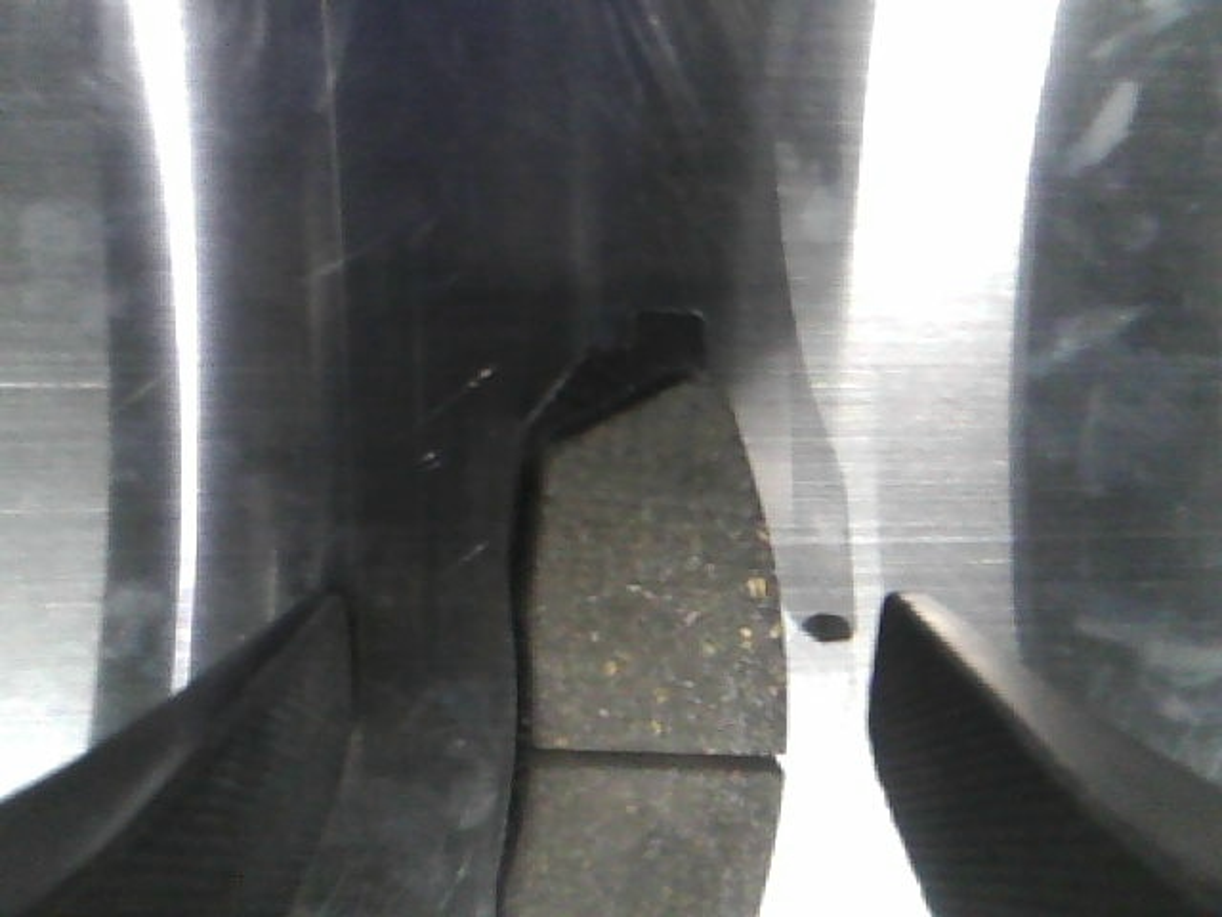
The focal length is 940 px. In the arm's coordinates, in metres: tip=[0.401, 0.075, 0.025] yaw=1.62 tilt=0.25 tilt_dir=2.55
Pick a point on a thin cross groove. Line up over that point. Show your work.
Thin cross groove: pixel (653, 759)
Spot straight below the gripper: (601, 641)
Offset right in the image ≈ 0.007 m
Offset up in the image ≈ -0.016 m
Image right, in the arm's axes = (cos(yaw), sin(yaw)) = (cos(1.62), sin(1.62)) = (-0.049, 0.999)
Image up, in the arm's axes = (-sin(yaw), cos(yaw)) = (-0.999, -0.049)
Move = offset right · image right + offset up · image up = 0.007 · (-0.049, 0.999) + (-0.016) · (-0.999, -0.049) = (0.016, 0.008) m
New position = tip + move = (0.401, 0.075) + (0.016, 0.008) = (0.417, 0.083) m
Distance to move = √(0.016² + 0.008²) = 0.018 m
Lined up before moving (within 0.02 m)? 0.018 < 0.02, so yes
